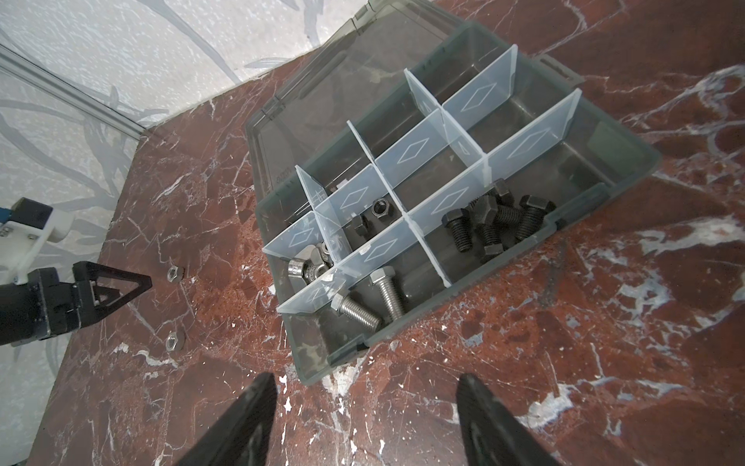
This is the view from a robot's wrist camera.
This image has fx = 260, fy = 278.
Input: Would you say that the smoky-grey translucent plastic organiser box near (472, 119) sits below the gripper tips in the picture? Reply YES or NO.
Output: NO.
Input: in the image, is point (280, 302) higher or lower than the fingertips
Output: Point (280, 302) is higher in the image.
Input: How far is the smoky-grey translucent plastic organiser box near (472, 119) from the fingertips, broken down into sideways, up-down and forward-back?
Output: The move is 11.2 centimetres right, 6.7 centimetres up and 21.7 centimetres forward.
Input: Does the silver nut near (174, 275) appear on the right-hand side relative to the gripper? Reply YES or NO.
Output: NO
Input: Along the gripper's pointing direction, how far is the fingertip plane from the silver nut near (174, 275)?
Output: 29.1 centimetres.
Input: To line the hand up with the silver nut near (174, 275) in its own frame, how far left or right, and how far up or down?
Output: Aligning the claw with the silver nut near (174, 275) in the tool frame takes 29.9 centimetres left and 15.8 centimetres down.
